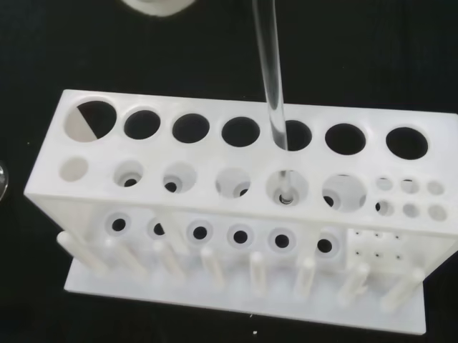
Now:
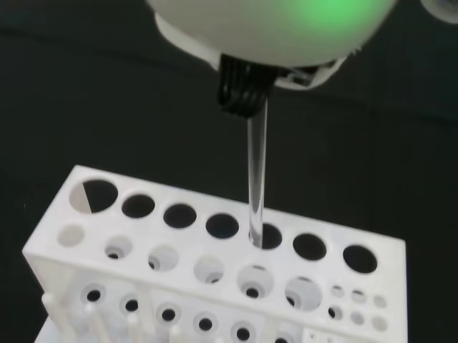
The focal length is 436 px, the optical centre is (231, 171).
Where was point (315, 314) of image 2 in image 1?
[361, 212]
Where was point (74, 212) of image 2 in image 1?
[73, 143]
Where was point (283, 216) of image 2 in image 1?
[308, 110]
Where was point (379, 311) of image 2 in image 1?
[436, 198]
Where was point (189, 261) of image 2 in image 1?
[209, 177]
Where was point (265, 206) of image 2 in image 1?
[285, 101]
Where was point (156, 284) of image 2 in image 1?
[177, 207]
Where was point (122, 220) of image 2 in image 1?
[126, 143]
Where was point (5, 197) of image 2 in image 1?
[5, 137]
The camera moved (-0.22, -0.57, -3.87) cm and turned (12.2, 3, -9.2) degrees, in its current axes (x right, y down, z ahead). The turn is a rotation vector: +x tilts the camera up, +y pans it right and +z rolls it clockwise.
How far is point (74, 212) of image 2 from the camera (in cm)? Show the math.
In image 1: (73, 143)
Lens distortion: small
With the camera's turn undone = (73, 143) rotated by (-12.2, -3, 9.2) degrees = (45, 209)
Disparity in x = 45 − 74 = -29 px
Pixels from centre = 45 − 231 = -186 px
Depth = (focal length × move right − pixels from centre × move ahead) ÷ disparity = (436 × (-0.22) − (-186) × (-3.87)) ÷ (-29) = (-95.92 − 719.82) ÷ (-29) = -815.74 ÷ (-29) = 28.1 cm
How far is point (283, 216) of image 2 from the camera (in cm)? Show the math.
In image 1: (308, 110)
Lens distortion: small
With the camera's turn undone = (308, 110) rotated by (-12.2, -3, 9.2) degrees = (286, 214)
Disparity in x = 286 − 283 = 3 px, too small to triangulate
Depth ≈ 28.6 cm
